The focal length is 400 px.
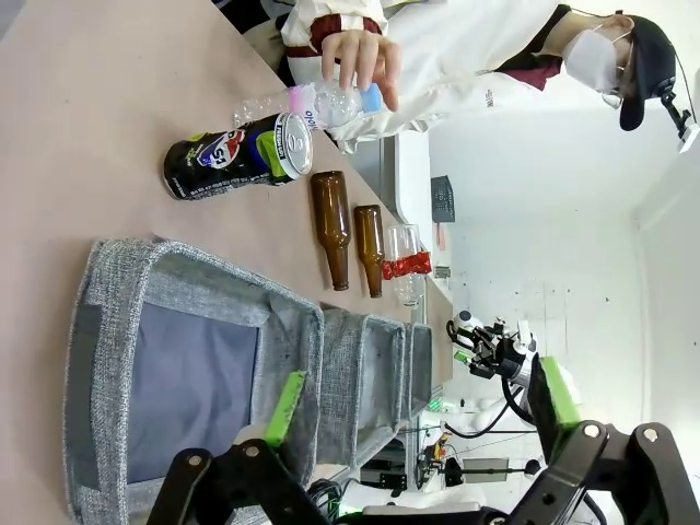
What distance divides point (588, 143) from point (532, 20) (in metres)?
2.267

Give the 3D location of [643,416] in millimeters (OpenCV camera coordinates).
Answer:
(2443, 1231, 2503)

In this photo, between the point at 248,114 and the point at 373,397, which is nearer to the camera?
the point at 248,114

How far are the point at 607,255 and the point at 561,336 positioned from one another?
33.86 inches

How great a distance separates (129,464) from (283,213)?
0.372 metres

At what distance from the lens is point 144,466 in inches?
11.03

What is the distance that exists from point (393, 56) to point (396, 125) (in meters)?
0.375

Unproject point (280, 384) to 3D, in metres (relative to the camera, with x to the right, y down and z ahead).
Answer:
(-0.086, 0.142, 0.467)

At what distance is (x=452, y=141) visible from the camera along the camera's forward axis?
2.529 m

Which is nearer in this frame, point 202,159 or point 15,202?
point 15,202

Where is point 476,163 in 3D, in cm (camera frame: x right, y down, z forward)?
(92.1, -77.1, 274.7)

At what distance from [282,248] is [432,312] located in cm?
167.8

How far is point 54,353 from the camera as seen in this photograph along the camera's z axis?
0.219 metres

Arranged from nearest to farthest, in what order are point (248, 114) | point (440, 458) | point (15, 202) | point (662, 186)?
1. point (15, 202)
2. point (248, 114)
3. point (440, 458)
4. point (662, 186)

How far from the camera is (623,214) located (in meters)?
3.069

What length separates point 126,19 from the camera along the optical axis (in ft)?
0.881

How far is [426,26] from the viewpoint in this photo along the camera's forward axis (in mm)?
590

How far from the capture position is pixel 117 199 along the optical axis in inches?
11.12

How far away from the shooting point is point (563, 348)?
9.776 ft

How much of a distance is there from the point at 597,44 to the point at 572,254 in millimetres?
3066

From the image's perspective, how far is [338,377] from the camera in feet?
1.661

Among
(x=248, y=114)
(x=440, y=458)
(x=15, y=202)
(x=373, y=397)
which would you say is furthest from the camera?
(x=440, y=458)

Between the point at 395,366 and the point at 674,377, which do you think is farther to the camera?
the point at 674,377
